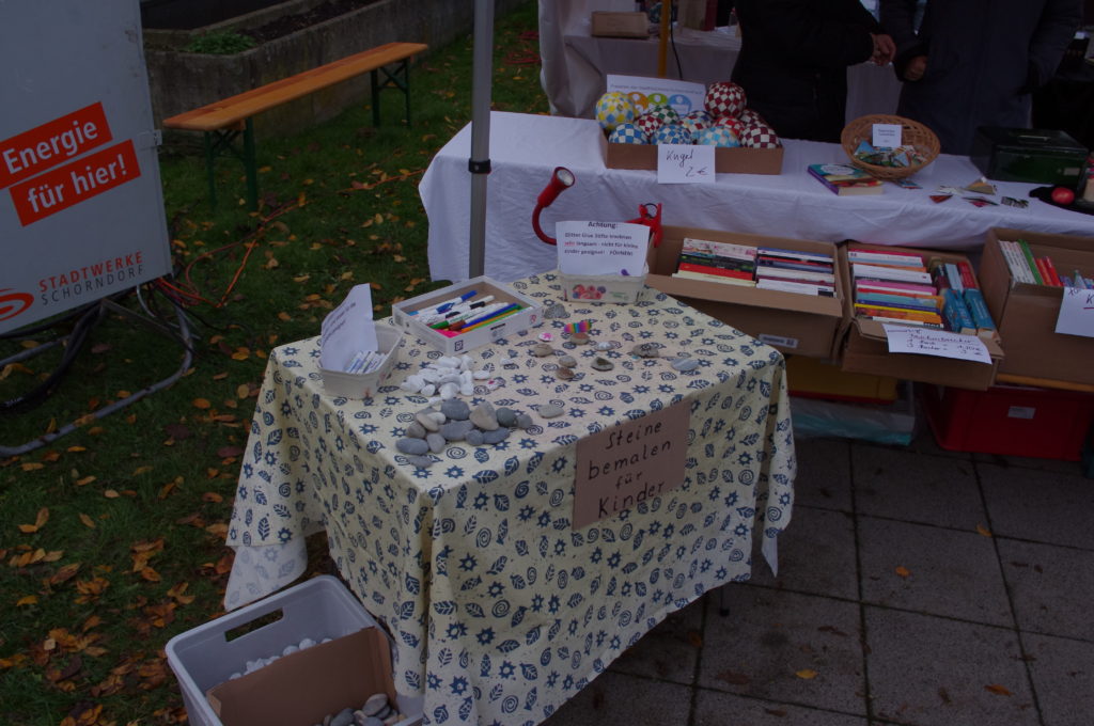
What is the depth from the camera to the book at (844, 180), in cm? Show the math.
Edge pixels: (809, 174), (881, 181)
Actual span parallel to the image plane ≈ 25.3 cm
Span in the image = √((881 - 809)² + (181 - 174)²) = 72 px
Focal length ≈ 900 px
Distance = focal length × actual span / span in the image = 900 × 25.3 / 72 = 316.2 cm
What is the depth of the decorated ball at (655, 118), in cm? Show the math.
Edge pixels: (639, 126), (674, 109)
Actual span parallel to the image plane ≈ 14.3 cm
Span in the image = √((674 - 639)² + (126 - 109)²) = 39 px
Distance = focal length × actual span / span in the image = 900 × 14.3 / 39 = 330.0 cm
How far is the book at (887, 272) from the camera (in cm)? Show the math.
Edge pixels: (852, 271), (930, 276)
Actual span parallel to the image plane ≈ 25.2 cm
Span in the image = √((930 - 852)² + (276 - 271)²) = 78 px
Distance = focal length × actual span / span in the image = 900 × 25.2 / 78 = 290.8 cm
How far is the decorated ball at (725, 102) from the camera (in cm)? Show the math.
Edge pixels: (704, 101), (746, 101)
Actual span parallel to the image plane ≈ 16.0 cm
Span in the image = 746 - 704 = 42 px
Distance = focal length × actual span / span in the image = 900 × 16.0 / 42 = 342.9 cm
